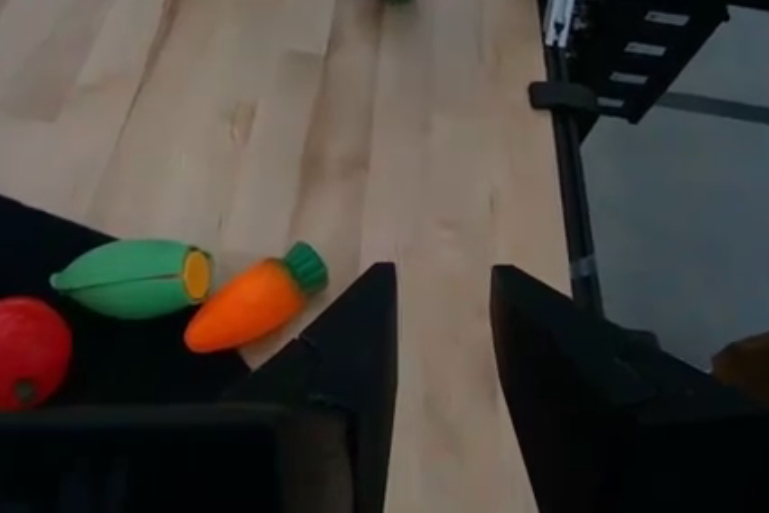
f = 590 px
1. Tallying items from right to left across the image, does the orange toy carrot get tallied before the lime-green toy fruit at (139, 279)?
Yes.
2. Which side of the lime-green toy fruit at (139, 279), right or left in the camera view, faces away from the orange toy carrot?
Left.
